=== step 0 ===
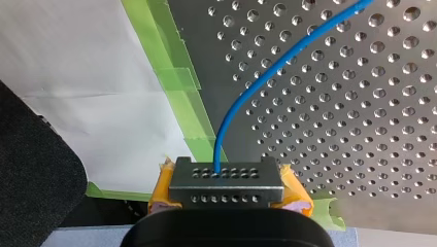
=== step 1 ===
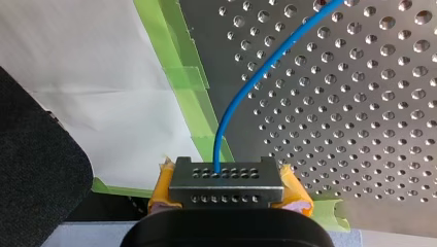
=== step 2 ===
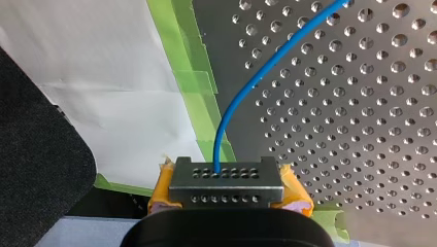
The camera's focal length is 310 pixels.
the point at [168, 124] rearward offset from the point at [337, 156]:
0.071 m
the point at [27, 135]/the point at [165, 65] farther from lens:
The point at [27, 135]
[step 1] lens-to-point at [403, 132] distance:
0.259 m
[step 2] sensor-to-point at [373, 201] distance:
0.318 m
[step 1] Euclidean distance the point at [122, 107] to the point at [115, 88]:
0.028 m
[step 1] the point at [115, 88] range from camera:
0.357 m
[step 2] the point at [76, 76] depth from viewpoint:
0.397 m
